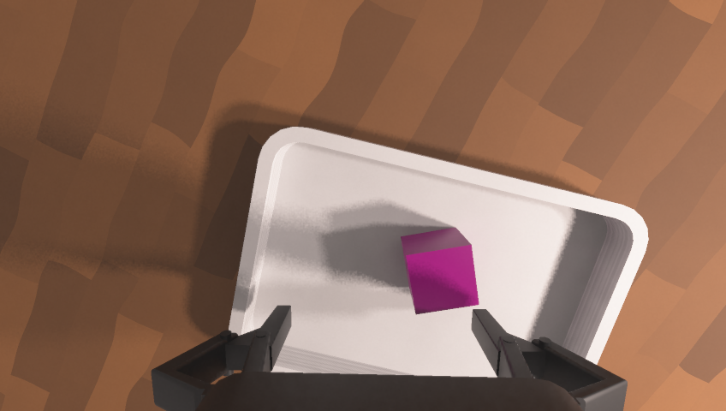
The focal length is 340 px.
What's the distance from the claw tips to the cube?
4.0 centimeters

Which side would I find the tray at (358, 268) on relative to my fingers, left or right?
left

Need the vertical delta between the gripper's pointing axis and the tray in gripper coordinates.
up 1.8 centimeters

For alignment with the surface at (19, 327), how should the TCP move across and up or down in its own frame?
left 22.4 centimeters, then down 2.5 centimeters

What's the distance between the gripper's fingertips and the surface at (3, 154)?
22.8 centimeters

What translation of the gripper, in its own frame, lands the fingertips on the surface at (6, 62)?
left 19.9 centimeters, then up 13.0 centimeters, then forward 2.6 centimeters

